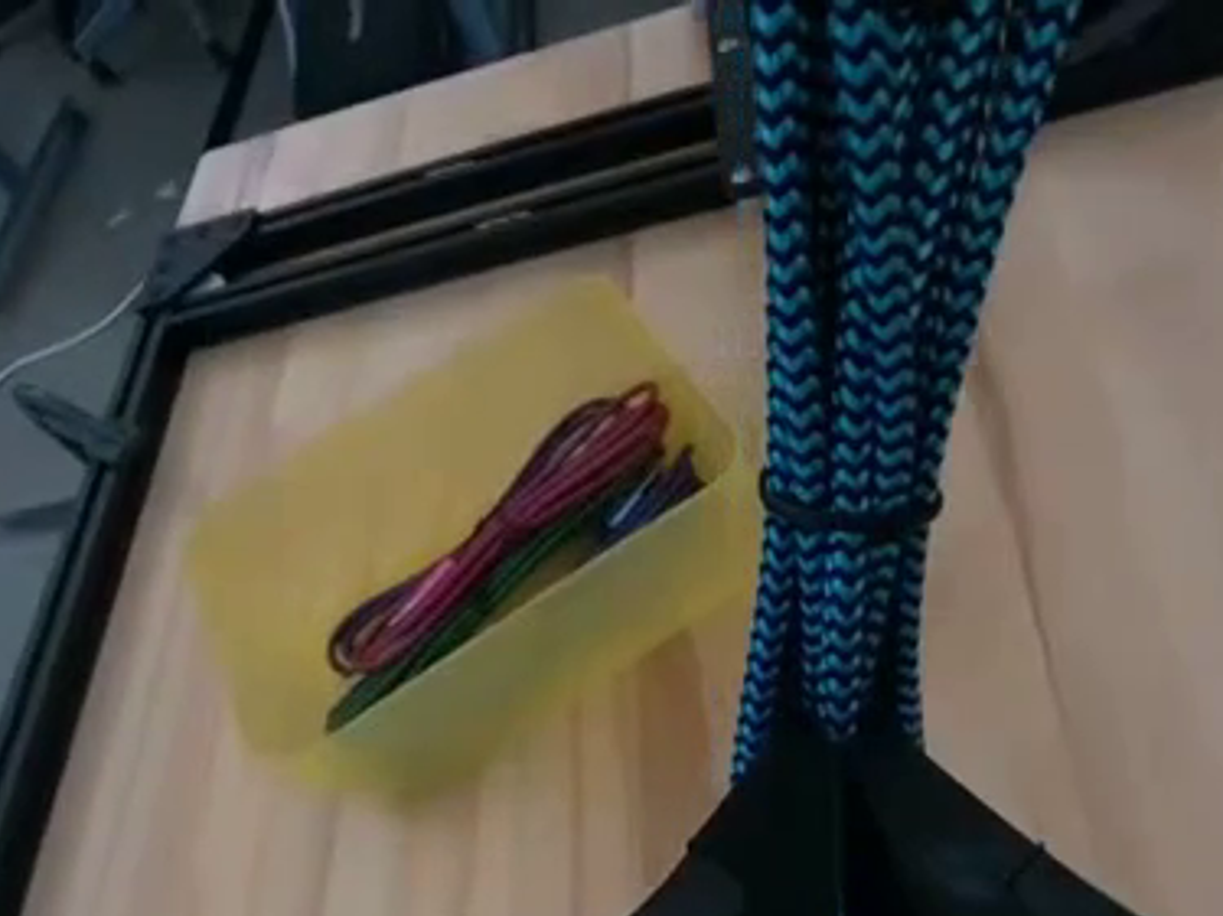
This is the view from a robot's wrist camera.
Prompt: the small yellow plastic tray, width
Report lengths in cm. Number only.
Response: 18.6

